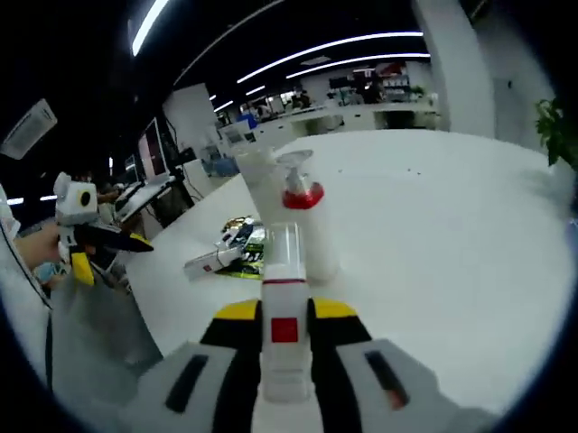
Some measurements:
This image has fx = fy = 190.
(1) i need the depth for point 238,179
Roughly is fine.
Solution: 74 cm
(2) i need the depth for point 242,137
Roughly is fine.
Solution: 326 cm
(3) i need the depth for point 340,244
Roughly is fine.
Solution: 29 cm
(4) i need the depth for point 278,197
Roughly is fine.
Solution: 21 cm
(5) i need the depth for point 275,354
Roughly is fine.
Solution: 9 cm
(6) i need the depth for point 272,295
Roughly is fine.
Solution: 10 cm
